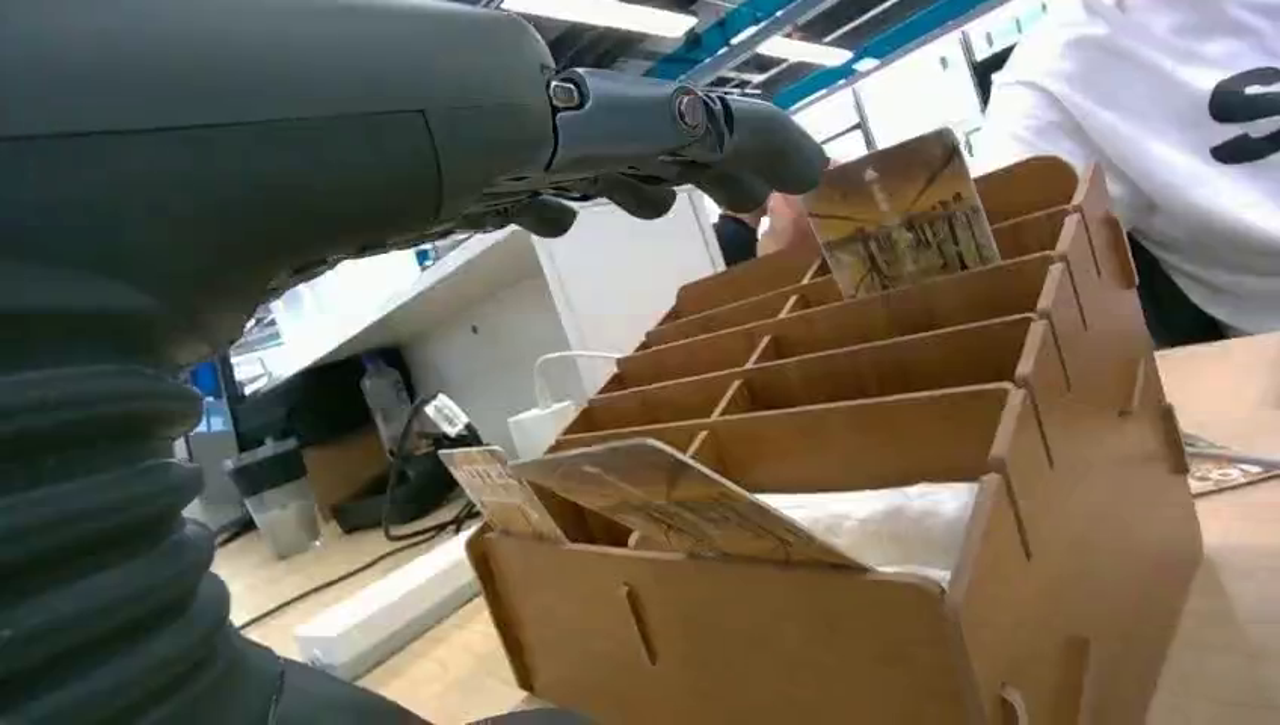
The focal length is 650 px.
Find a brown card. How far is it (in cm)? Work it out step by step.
Position in the image: (895, 207)
Endpoints: (822, 247), (976, 192)
Span in the image = sqrt((976 - 822)**2 + (247 - 192)**2) = 164 px
Real span ~ 4.9 cm
Depth = focal length * real span / span in the image = 650 * 4.9 / 164 = 19.4 cm
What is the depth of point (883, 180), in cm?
19.8
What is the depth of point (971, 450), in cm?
16.1
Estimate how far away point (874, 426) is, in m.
0.177
